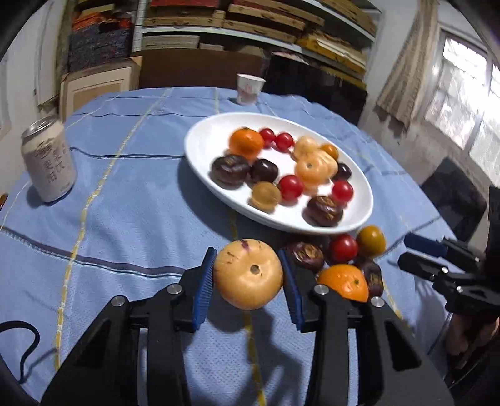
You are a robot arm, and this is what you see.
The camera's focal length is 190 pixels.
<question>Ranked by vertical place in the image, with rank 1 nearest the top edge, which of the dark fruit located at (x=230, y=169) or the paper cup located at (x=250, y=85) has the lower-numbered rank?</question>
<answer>The paper cup.</answer>
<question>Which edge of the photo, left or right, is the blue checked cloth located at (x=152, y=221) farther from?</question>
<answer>Right.</answer>
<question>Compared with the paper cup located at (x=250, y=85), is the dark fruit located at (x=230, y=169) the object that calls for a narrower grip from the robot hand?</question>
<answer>Yes.</answer>
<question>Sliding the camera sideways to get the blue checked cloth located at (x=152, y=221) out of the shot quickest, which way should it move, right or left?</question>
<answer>Right.</answer>
